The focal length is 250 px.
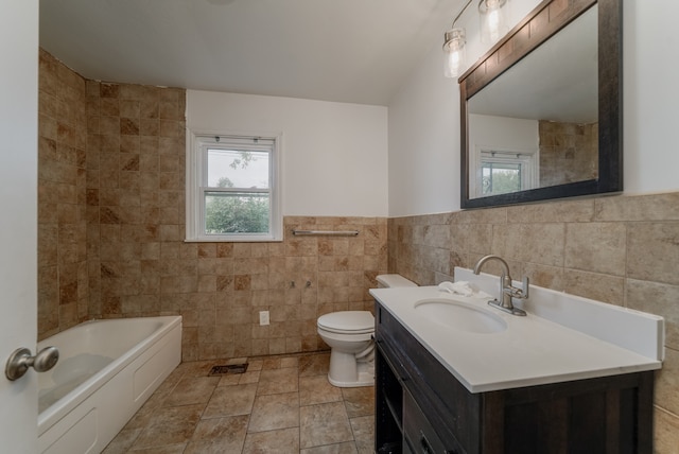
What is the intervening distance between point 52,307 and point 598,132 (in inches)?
122

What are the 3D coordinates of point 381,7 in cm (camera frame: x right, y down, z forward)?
(22, -116, 132)

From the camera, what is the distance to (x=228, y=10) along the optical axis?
1.34 metres

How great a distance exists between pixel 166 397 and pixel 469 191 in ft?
7.63

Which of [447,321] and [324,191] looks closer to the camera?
[447,321]

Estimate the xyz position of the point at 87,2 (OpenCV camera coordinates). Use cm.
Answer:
(-132, -117, 130)

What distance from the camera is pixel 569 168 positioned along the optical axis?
830 millimetres

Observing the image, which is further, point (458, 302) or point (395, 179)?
point (395, 179)

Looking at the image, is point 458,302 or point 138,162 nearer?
point 458,302

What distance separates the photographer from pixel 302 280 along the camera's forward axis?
224 cm

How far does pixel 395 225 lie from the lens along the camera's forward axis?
2.20m

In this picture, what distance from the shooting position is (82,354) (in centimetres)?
184

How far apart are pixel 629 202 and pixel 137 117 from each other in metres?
2.93

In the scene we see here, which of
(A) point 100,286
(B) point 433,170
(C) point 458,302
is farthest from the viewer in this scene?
(A) point 100,286

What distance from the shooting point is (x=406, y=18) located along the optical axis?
138 cm

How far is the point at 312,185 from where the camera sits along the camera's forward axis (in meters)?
2.28

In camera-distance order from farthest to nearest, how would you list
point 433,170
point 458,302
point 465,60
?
point 433,170
point 465,60
point 458,302

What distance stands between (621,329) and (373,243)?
1737mm

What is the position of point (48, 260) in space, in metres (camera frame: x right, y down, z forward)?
(-2.00, 0.23, 1.70)

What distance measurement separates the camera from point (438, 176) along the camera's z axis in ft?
5.12

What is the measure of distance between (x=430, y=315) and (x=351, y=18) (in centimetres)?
162

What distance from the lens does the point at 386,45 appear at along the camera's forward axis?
5.23ft

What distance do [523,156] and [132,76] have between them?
2689 mm
